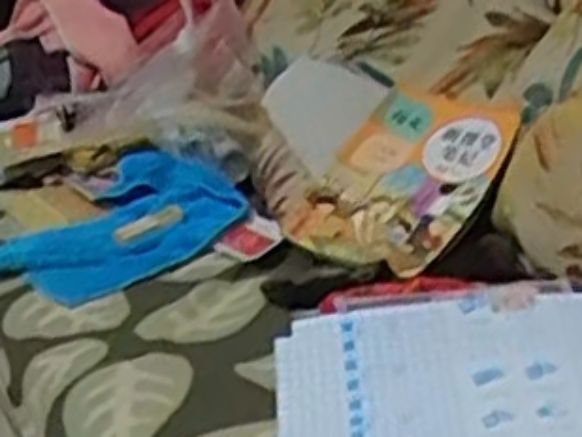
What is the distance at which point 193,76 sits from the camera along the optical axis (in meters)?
1.609

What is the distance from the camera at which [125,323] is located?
116.6 centimetres

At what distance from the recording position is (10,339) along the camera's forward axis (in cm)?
117.7

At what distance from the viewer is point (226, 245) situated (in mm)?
1353

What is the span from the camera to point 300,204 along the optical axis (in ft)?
4.322

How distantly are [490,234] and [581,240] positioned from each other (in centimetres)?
13.5

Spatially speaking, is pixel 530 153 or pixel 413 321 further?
pixel 530 153

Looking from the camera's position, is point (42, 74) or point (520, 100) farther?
point (42, 74)

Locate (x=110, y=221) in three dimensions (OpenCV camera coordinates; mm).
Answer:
(-235, 4, 1431)

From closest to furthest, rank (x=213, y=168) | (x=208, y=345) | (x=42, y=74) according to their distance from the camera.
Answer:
(x=208, y=345)
(x=213, y=168)
(x=42, y=74)

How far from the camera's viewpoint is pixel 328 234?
127.7cm

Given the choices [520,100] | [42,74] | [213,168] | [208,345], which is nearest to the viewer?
[208,345]

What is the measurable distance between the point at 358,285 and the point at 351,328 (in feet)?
0.480

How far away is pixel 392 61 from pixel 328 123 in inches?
6.30

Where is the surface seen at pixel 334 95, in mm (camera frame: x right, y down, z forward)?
(58, -165, 1480)

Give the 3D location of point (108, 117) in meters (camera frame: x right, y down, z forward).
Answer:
(-0.262, -0.145, 1.576)

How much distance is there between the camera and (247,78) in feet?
5.431

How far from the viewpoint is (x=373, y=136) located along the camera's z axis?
134.3cm

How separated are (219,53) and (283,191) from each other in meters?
0.372

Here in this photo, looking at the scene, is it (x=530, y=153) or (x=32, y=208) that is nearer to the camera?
(x=530, y=153)

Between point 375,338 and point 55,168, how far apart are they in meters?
0.790

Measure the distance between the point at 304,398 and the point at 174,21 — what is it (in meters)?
0.935

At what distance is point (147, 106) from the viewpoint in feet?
5.059
